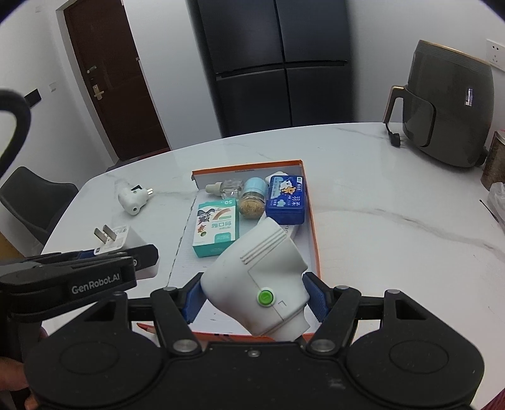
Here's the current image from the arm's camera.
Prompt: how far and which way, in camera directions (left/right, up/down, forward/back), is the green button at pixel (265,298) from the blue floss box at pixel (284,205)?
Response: left 3.9 cm, then down 5.8 cm, then back 24.2 cm

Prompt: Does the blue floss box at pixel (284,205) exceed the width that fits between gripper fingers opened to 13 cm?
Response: no

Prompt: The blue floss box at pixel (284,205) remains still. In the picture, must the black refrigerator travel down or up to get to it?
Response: down

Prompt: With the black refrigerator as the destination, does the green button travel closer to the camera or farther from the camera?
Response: farther

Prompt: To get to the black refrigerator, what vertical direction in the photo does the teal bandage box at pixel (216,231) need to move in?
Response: up

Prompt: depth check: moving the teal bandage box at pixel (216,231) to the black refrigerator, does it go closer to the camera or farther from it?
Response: farther

